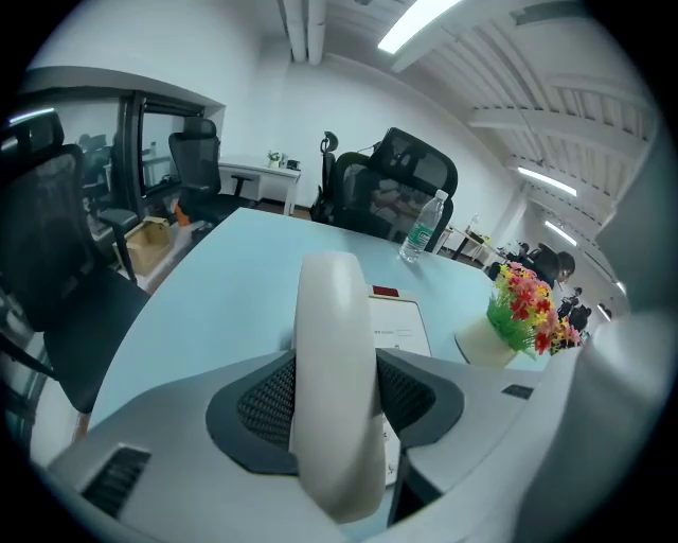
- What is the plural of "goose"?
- The plural of "goose" is "geese".
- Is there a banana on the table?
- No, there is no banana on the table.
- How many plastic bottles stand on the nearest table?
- Just one
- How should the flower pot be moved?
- Grip the pot, not the flowers, and keep it upright.
- In this picture, how far from the camera is point 400,133, in cm?
- About 38.5 cm.
